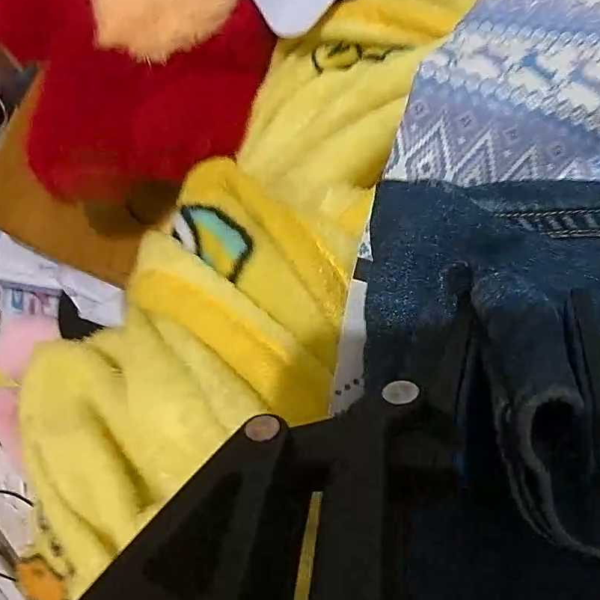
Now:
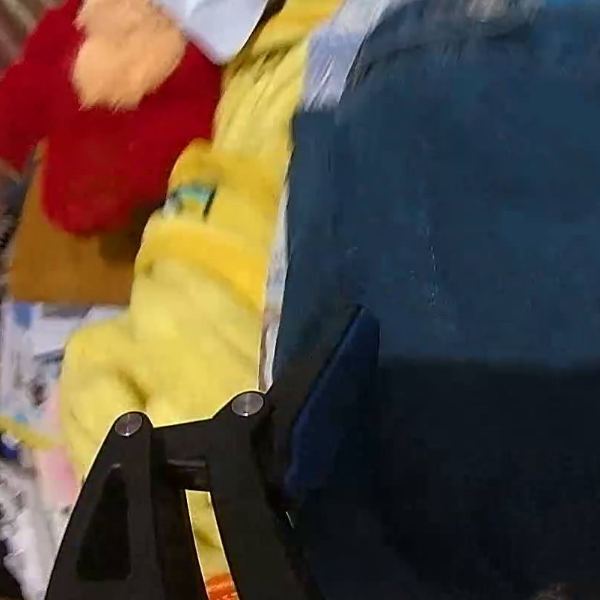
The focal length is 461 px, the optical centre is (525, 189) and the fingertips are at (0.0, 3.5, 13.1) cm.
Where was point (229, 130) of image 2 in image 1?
[267, 134]
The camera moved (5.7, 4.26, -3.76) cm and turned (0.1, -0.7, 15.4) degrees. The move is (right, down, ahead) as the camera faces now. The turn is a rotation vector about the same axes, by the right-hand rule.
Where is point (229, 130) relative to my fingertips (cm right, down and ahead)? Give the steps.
In image 1: (267, 134)
Lens distortion: too large to triangulate
Estimated depth ≈ 25.4 cm
Right of the camera ≈ -19.3 cm
Down from the camera ≈ -3.9 cm
From the fingertips = (right, down, depth) - fingertips = (-19.3, -3.9, 25.4) - (0.0, 3.5, 13.1) = (-19.3, -7.4, 12.3) cm
If I closed now, would that point be between the fingertips? no
